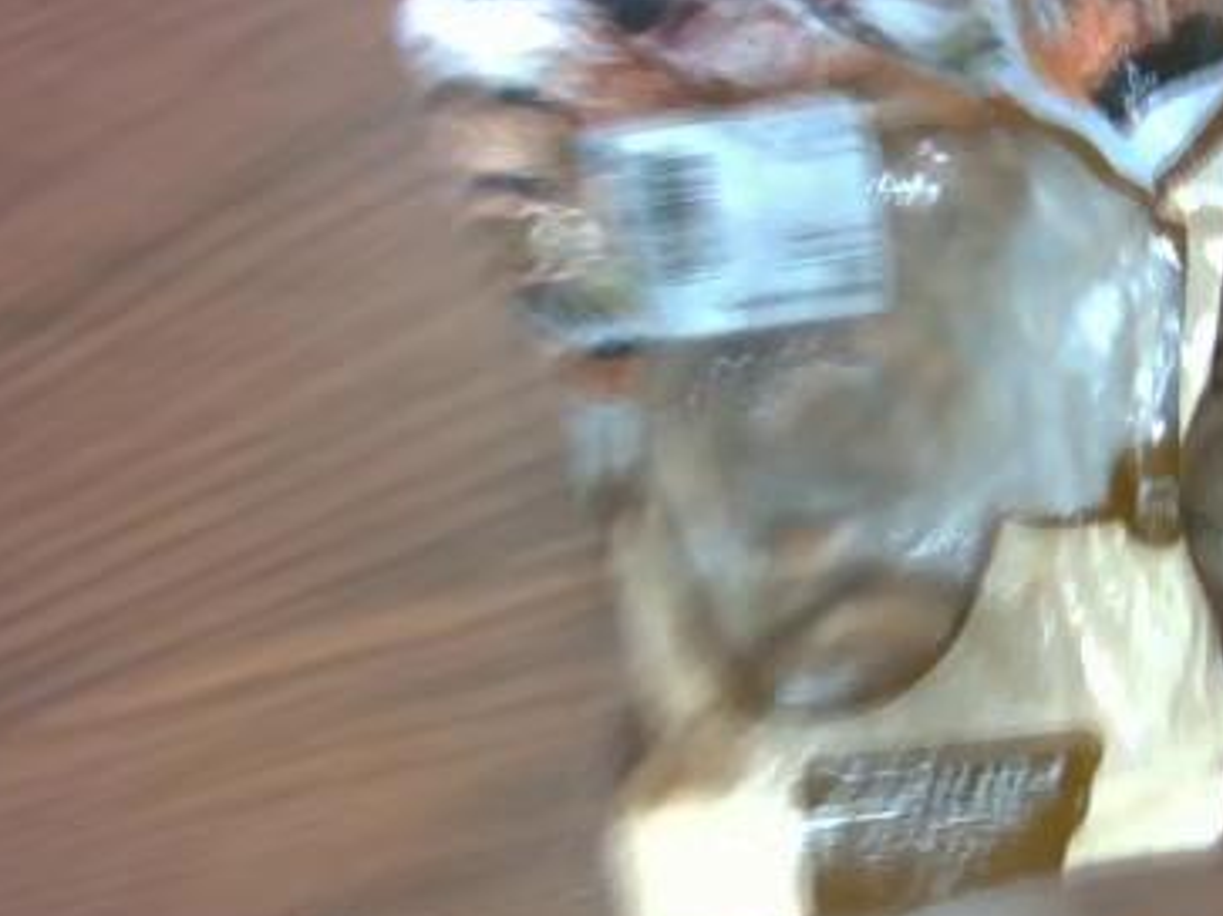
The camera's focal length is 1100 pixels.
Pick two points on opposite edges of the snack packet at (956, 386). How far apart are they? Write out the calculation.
Physical span ≈ 13.4 cm
Edge pixels: (580, 467), (1213, 332)
Span in pixels = √((1213 - 580)² + (467 - 332)²) = 647 px
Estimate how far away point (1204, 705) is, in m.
0.240
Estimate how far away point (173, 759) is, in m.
0.267
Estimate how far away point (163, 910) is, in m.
0.283
